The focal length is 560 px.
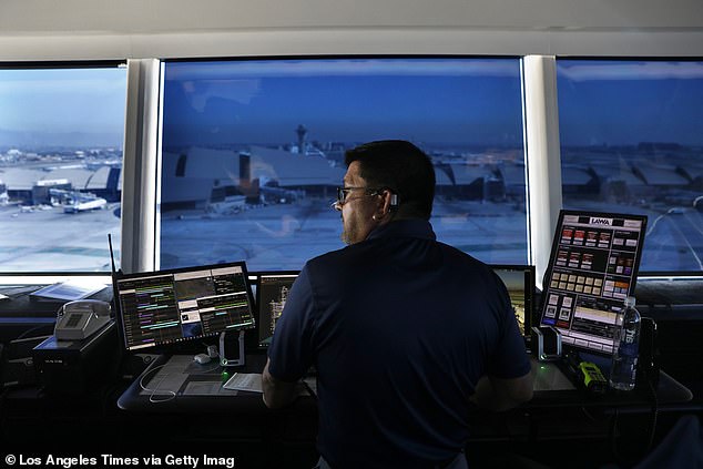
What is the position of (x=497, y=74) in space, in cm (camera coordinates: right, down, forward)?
(91, -99, 350)

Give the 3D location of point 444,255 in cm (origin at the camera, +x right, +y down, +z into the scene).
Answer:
(23, 5, 138)

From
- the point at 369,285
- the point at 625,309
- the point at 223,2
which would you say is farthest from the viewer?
the point at 223,2

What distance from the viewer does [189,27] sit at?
3125 millimetres

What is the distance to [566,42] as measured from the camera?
322cm

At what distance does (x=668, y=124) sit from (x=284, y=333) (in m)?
3.15

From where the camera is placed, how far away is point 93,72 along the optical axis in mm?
3441

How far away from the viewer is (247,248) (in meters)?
3.59

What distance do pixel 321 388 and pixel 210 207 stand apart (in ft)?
7.59

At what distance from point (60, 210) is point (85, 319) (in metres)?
1.42

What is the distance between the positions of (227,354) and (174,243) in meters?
1.13

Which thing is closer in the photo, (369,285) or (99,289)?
(369,285)

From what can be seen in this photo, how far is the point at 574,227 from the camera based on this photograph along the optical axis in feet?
8.76

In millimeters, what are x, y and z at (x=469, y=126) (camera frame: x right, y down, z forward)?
(742, -675, 3533)

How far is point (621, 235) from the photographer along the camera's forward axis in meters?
2.56

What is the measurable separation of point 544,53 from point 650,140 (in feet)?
3.03

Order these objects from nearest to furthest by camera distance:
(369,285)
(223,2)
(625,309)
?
(369,285) < (625,309) < (223,2)

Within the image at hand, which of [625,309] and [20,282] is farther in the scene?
[20,282]

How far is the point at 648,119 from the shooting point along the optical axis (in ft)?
11.5

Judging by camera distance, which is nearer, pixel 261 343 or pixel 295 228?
pixel 261 343

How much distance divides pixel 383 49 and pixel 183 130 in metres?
1.34

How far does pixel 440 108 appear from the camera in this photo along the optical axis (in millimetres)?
3527

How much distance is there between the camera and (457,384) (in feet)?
4.49
